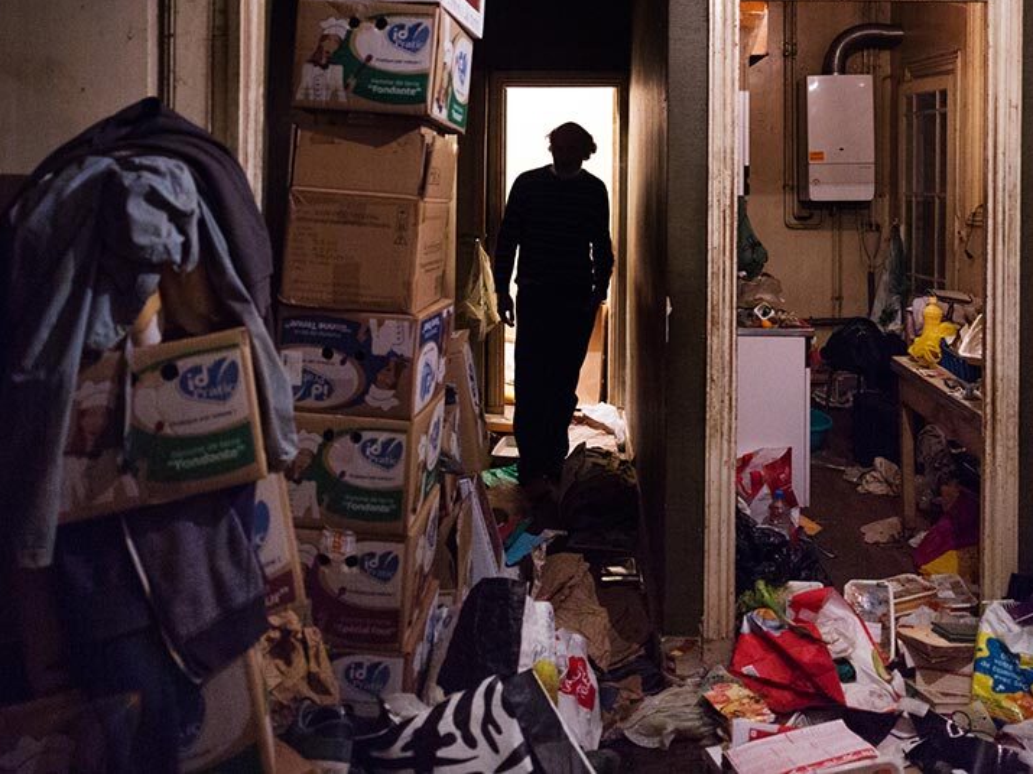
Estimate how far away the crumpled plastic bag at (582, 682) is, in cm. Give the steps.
Endpoints: (571, 631), (584, 751)
True span ~ 31.6 cm
Span in the image = sqrt((584 - 571)**2 + (751 - 631)**2) = 121 px
Focal length ~ 970 px
Distance = focal length * true span / span in the image = 970 * 31.6 / 121 = 253.3 cm
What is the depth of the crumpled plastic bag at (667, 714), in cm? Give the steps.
Endpoints: (620, 729), (706, 707)
True span ~ 24.1 cm
Span in the image = sqrt((706 - 620)**2 + (729 - 707)**2) = 89 px
Distance = focal length * true span / span in the image = 970 * 24.1 / 89 = 262.7 cm
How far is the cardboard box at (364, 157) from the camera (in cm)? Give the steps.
Endpoints: (292, 150), (457, 165)
True span ~ 39.3 cm
Span in the image = sqrt((457 - 292)**2 + (165 - 150)**2) = 166 px
Distance = focal length * true span / span in the image = 970 * 39.3 / 166 = 229.6 cm
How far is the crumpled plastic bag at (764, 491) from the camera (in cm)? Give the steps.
Endpoints: (788, 447), (788, 536)
True span ~ 36.7 cm
Span in the image = 536 - 447 = 89 px
Distance = focal length * true span / span in the image = 970 * 36.7 / 89 = 400.0 cm
